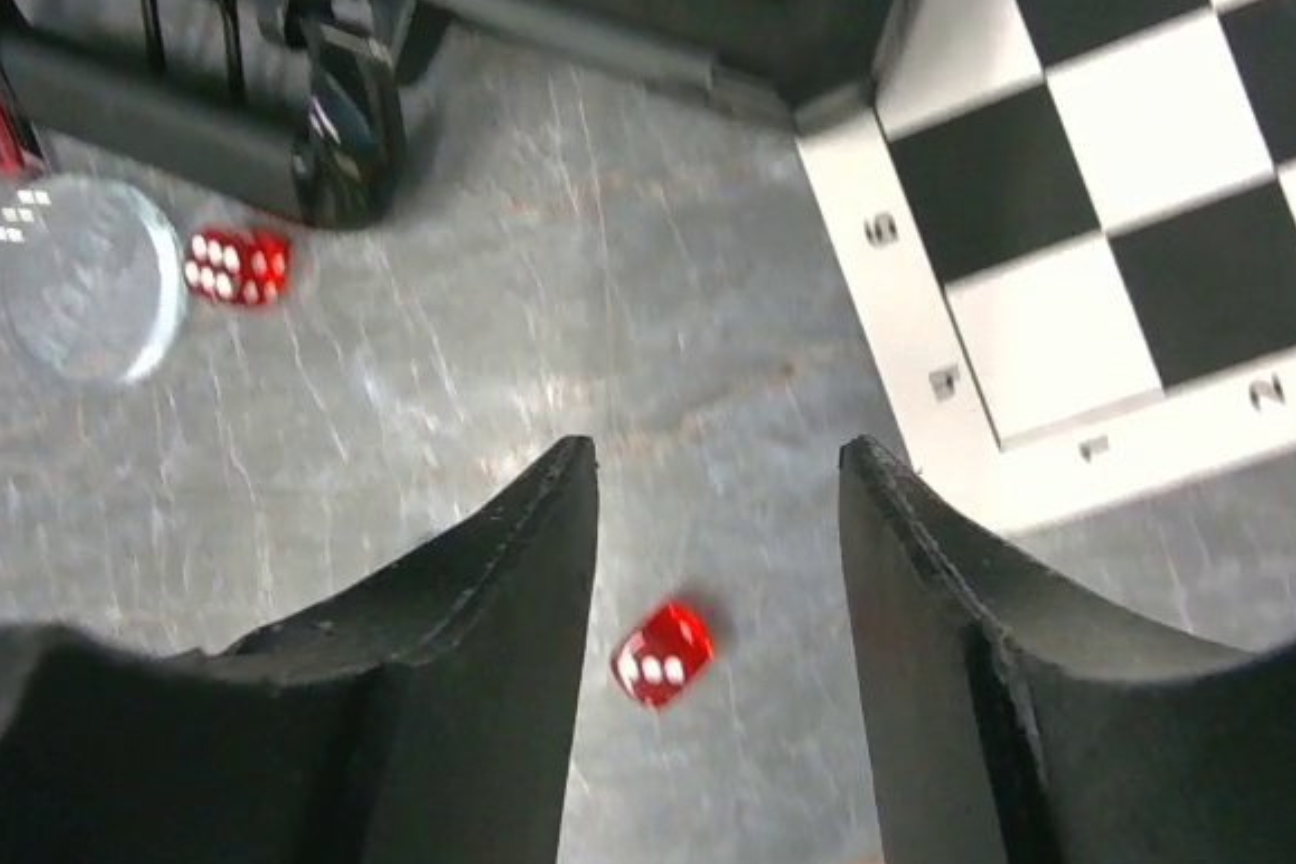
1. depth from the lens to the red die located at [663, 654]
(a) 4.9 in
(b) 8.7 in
(b) 8.7 in
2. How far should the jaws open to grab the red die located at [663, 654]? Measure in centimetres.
2.3 cm
